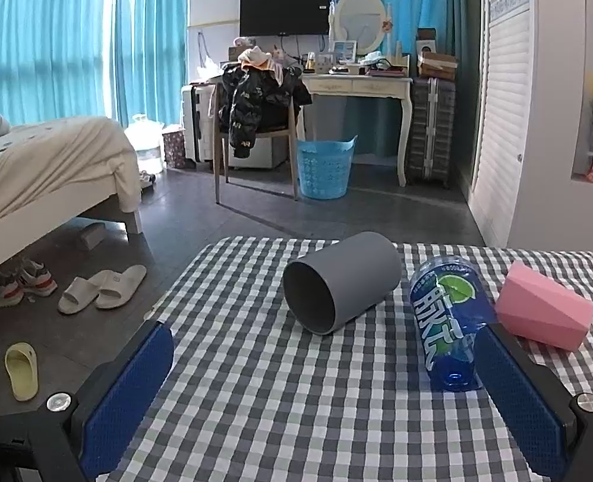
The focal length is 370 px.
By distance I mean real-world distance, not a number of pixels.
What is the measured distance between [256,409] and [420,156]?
7.402 ft

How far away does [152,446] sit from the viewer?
213 mm

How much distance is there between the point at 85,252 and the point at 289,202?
3.709 ft

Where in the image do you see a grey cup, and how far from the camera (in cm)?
(342,288), 30.1 cm

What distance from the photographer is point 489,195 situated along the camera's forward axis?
5.005ft

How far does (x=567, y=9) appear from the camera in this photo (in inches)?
29.98

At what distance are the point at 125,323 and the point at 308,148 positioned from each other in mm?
1393

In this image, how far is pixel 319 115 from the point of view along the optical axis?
8.679ft

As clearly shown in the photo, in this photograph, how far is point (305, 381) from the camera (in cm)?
27.6

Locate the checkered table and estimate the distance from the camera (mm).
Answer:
(312, 438), 225 mm

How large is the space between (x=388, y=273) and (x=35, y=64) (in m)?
3.323

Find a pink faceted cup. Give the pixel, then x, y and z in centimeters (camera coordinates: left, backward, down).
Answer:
(544, 314), at (-21.6, -26.4, 6.8)

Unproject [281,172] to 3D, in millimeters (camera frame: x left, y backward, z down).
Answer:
(110, -2566, -482)

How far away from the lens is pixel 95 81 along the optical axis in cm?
293.2

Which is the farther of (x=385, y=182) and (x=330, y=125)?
(x=330, y=125)

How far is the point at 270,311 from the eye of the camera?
1.168 feet

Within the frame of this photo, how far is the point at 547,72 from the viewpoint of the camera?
0.886 m

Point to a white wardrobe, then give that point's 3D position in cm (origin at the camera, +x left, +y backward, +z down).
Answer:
(544,82), at (-79.8, -90.3, -50.8)

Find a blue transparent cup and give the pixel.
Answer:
(446, 325)

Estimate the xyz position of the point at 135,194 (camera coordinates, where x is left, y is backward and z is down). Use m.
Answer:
(0.749, -1.571, -0.208)

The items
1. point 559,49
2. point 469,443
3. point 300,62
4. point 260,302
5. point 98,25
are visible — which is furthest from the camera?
point 98,25

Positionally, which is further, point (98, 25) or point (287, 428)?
point (98, 25)
